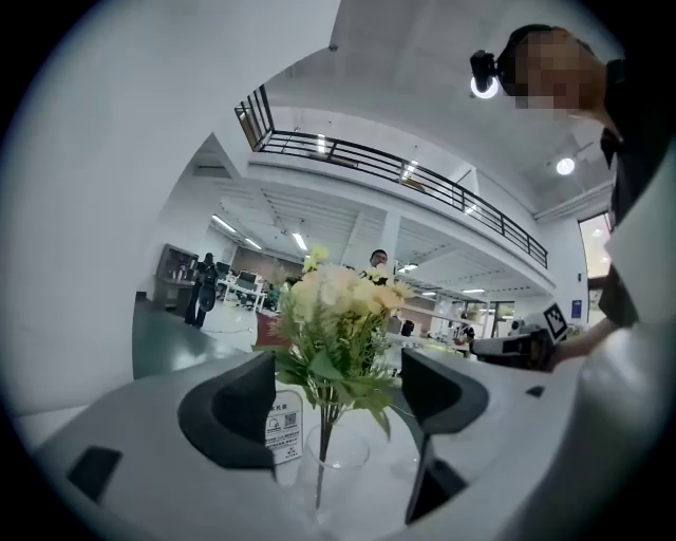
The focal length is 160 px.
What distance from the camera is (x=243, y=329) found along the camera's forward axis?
3.265 metres

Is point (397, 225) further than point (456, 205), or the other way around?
point (456, 205)

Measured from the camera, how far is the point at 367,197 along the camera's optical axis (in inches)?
83.49

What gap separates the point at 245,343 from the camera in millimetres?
2578

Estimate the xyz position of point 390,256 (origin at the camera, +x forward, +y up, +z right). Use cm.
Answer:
(202.8, 21.5, 66.0)

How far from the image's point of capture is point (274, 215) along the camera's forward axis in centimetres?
367.3

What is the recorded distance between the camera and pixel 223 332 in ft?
8.718

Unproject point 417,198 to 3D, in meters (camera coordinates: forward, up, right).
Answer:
(2.083, 1.097, 1.143)

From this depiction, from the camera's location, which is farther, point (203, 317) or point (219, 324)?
point (219, 324)

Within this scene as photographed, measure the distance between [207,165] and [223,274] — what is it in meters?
3.618

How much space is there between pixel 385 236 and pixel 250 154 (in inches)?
96.72

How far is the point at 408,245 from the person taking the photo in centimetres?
355.2

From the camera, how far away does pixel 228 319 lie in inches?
136.73

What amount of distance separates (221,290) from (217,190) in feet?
11.806

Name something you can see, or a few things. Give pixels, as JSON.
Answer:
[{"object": "fragile glass vase", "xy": [336, 466]}]

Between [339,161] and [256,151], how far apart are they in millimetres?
1515

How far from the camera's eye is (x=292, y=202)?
118.72 inches

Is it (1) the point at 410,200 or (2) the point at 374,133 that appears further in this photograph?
(2) the point at 374,133
